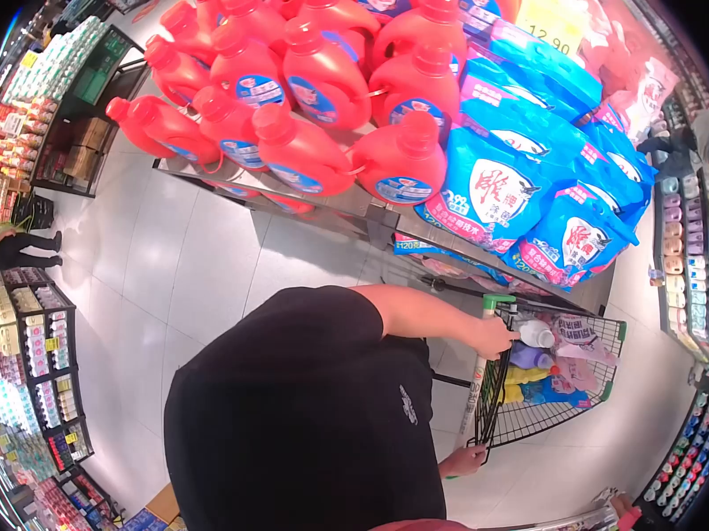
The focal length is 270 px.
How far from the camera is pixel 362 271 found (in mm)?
1477

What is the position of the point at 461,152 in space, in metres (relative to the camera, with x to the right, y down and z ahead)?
(0.206, -0.218, 0.463)

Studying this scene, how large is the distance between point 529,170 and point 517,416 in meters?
0.888

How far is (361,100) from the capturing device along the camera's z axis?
47.6 cm

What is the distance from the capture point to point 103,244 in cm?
151.1

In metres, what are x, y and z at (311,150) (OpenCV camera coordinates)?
(-0.074, -0.204, 0.448)

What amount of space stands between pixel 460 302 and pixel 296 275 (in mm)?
945

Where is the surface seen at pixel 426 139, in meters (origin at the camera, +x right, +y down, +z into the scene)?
(0.106, -0.186, 0.360)

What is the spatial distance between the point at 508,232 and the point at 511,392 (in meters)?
0.730

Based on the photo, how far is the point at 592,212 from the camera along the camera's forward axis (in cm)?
39.5

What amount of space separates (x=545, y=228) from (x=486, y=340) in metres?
0.284

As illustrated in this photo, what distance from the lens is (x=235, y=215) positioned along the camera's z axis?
4.950 ft

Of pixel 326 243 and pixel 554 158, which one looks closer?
pixel 554 158

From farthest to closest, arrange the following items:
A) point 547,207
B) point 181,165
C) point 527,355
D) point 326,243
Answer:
1. point 326,243
2. point 527,355
3. point 181,165
4. point 547,207

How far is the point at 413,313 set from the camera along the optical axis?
1.275ft

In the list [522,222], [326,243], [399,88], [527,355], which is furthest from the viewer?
[326,243]

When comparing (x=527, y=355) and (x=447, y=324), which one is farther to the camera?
(x=527, y=355)

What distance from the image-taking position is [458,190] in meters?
0.512

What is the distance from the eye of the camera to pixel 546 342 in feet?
2.321

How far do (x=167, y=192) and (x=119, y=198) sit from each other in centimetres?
50.1

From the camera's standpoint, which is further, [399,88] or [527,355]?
[527,355]

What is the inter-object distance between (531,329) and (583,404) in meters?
0.482

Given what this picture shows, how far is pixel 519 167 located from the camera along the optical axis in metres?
0.437
